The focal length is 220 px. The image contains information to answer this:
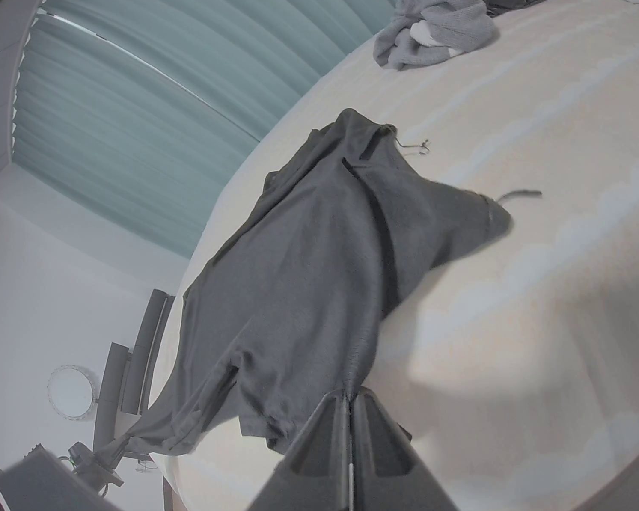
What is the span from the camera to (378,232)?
120 mm

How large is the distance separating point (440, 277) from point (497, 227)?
3.7cm

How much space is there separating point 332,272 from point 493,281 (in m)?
0.09

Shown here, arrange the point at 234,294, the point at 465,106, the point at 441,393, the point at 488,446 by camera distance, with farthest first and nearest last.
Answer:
the point at 234,294 > the point at 465,106 > the point at 441,393 > the point at 488,446

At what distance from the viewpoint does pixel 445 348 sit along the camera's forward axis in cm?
8.1

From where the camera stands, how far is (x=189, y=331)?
39.8 centimetres

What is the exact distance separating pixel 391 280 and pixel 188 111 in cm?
177.5

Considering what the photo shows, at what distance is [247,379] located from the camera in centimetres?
14.6

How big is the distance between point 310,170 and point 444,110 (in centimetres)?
17.5

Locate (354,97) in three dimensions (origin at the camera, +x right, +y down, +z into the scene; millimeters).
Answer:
(54, -273, 335)

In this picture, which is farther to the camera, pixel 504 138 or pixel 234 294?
pixel 234 294

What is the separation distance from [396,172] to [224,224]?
59.9cm

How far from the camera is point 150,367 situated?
5.164 feet

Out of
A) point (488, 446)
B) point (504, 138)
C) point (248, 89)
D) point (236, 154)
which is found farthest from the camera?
point (236, 154)

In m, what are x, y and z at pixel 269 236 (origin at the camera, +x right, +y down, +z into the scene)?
(-0.064, -0.025, 0.283)

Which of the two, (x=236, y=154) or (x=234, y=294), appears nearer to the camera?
(x=234, y=294)

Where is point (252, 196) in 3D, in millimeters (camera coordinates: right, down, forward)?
(-158, -139, 507)

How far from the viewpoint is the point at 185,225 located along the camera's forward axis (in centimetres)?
202.8

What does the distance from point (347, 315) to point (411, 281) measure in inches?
1.47

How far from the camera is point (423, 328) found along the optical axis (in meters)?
0.09

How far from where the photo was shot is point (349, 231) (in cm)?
12.9

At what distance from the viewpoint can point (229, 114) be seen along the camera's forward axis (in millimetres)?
1304

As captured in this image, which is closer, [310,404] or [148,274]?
[310,404]
